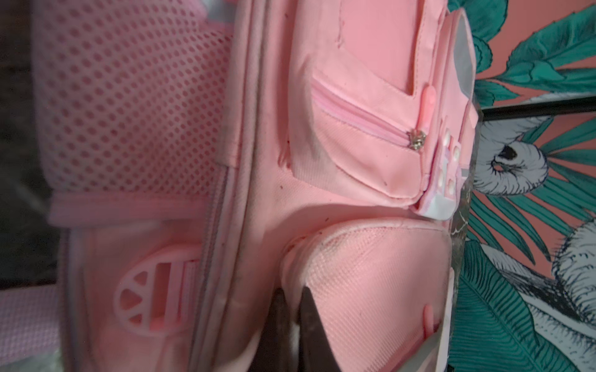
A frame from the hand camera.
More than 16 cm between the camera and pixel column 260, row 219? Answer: No.
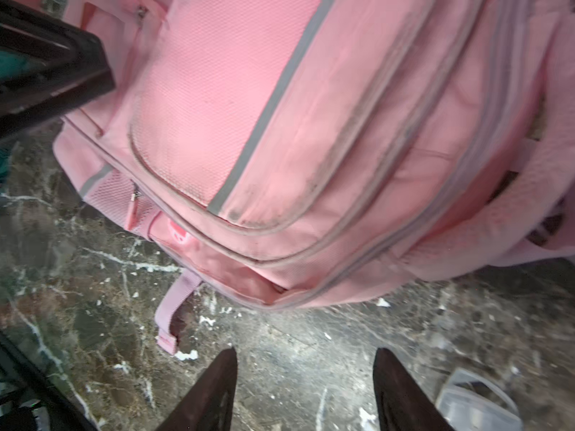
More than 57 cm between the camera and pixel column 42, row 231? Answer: No.
